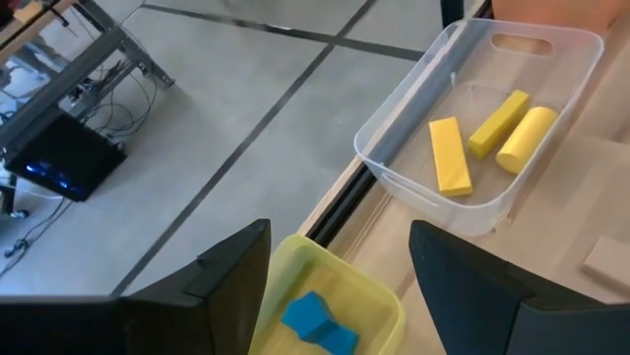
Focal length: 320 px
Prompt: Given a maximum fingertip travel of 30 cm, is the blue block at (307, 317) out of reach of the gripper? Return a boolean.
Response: False

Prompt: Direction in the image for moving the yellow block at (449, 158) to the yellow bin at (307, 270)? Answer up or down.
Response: down

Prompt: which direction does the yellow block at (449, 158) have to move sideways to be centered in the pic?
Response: left

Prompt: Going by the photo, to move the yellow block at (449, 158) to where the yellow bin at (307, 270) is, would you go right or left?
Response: left

